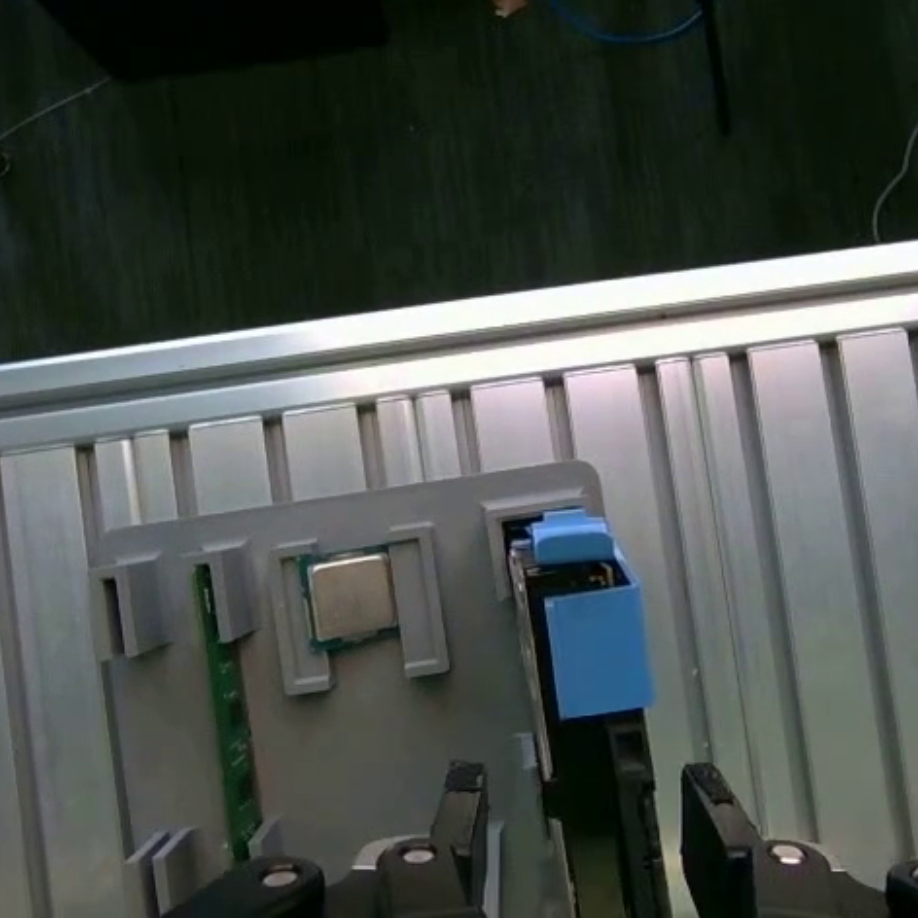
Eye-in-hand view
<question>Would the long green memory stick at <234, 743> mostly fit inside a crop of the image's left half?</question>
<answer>Yes.</answer>
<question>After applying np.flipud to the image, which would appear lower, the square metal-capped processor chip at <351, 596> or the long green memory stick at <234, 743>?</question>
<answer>The square metal-capped processor chip.</answer>
